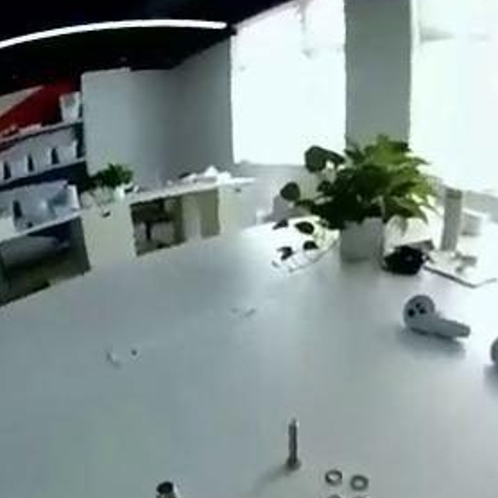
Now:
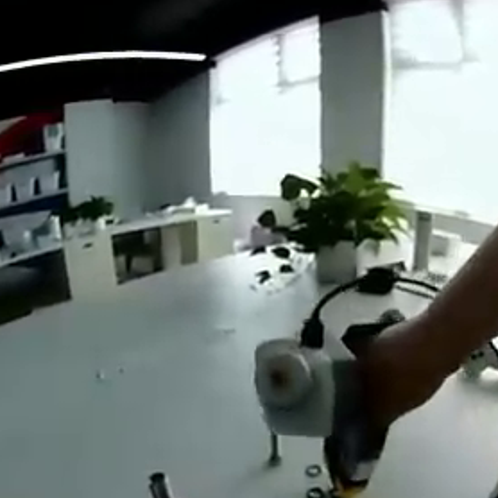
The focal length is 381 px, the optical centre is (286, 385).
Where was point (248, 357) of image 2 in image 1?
[267, 342]
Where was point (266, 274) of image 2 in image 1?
[288, 250]
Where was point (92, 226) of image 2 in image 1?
[111, 195]
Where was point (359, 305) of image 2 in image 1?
[385, 286]
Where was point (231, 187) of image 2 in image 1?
[254, 155]
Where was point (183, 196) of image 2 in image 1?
[204, 164]
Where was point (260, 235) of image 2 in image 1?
[283, 208]
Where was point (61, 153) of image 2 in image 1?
[79, 122]
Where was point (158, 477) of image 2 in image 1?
[167, 487]
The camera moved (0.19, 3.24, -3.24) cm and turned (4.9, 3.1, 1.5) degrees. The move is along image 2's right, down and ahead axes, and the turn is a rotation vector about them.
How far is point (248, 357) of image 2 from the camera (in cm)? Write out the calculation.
Same point in image 1: (267, 342)
Lens distortion: small
Without the rotation = (267, 342) rotated by (-4.9, -3.1, -1.5) degrees = (246, 375)
Disparity in y = 375 - 357 = 18 px
Pixels from centre = 375 - 385 = -10 px
Depth = (focal length * move down - pixels from centre * move ahead) / disparity = (381 * 3.24 - (-10) * (-3.24)) / 18 = (1234.44 - 32.4) / 18 = 1202.04 / 18 = 66.8 cm
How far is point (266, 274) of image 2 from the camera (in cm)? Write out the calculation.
Same point in image 1: (288, 250)
Lens distortion: too large to triangulate
Estimated depth ≈ 91.6 cm
